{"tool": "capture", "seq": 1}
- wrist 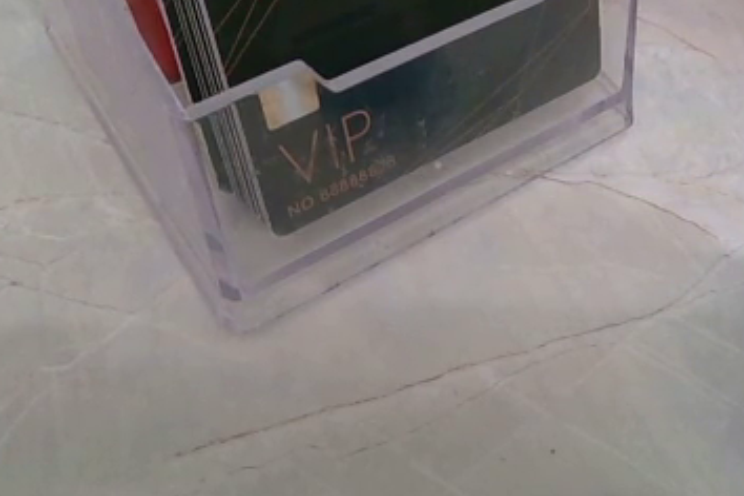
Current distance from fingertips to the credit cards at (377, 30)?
8.4 cm
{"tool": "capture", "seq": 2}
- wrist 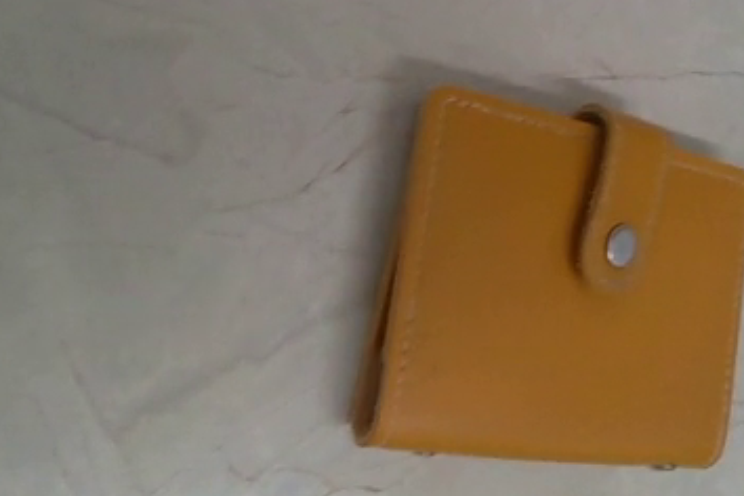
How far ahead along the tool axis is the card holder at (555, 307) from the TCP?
8.4 cm
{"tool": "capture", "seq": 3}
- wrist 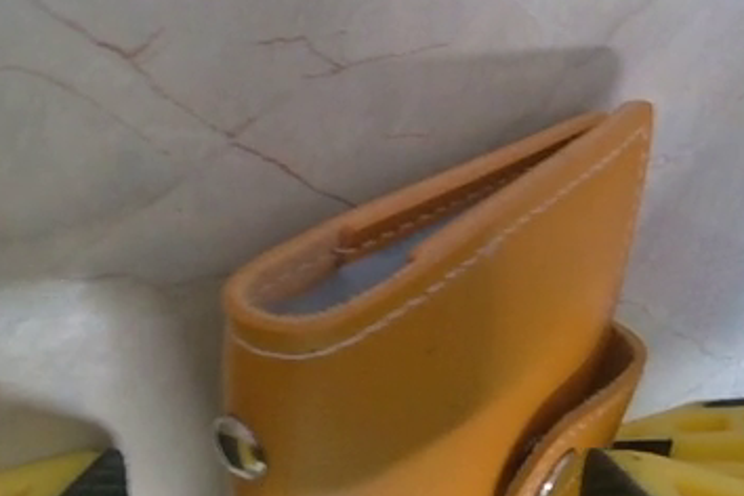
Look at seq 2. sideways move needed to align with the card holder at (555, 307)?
right 4.7 cm
